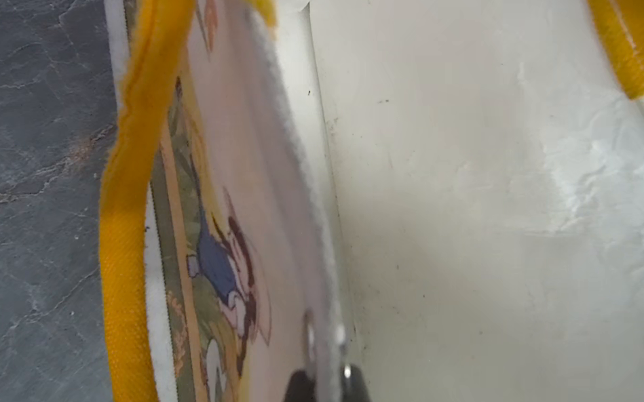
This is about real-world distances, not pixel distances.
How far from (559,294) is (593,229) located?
3.0 cm

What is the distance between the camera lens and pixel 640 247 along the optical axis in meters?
0.186

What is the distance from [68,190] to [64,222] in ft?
0.058

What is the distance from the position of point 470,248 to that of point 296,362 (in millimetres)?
152

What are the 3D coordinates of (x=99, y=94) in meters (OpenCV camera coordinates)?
(-0.136, -0.061, 0.270)

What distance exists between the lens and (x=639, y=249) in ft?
0.611

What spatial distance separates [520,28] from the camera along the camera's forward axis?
0.175m

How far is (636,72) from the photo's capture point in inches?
6.12

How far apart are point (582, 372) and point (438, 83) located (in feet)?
0.418

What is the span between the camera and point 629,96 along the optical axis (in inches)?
6.44

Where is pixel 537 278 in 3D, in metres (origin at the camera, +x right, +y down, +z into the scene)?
(0.095, 0.030, 0.209)

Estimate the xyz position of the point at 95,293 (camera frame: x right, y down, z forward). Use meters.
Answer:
(-0.132, 0.049, 0.272)

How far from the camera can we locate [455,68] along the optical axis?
7.79 inches

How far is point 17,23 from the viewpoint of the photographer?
0.829ft

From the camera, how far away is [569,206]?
198 mm

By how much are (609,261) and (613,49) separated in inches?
3.24

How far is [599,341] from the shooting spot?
7.74 inches
